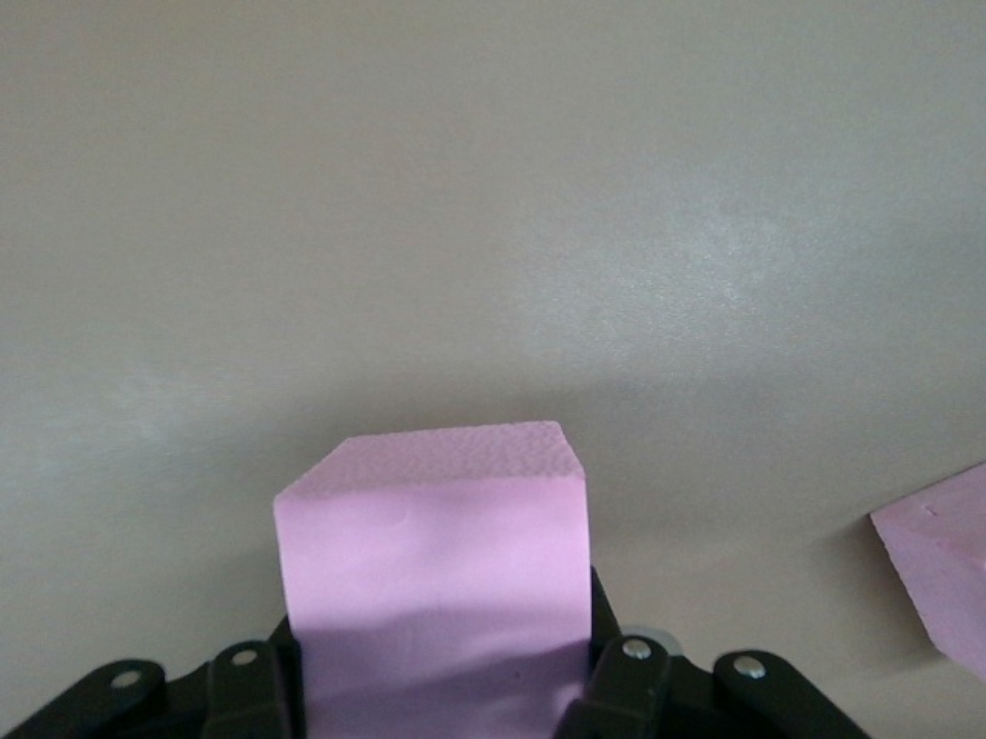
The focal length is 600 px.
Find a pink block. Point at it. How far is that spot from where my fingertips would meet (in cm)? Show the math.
Where the fingertips would meet: pixel (457, 588), depth ≈ 16.4 cm
Pink block: pixel (436, 545), depth ≈ 11.2 cm
Ahead = object depth - fingertip depth = 11.2 - 16.4 = -5.2 cm
Right of the fingertips ≈ 0.0 cm
Down from the fingertips ≈ -2.7 cm
Total distance = √(ahead² + right² + down²) = √((-5.2)² + 0.0² + (-2.7)²) = 5.9 cm
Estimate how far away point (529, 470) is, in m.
0.118
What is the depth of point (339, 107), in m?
0.237
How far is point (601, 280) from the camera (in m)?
0.233
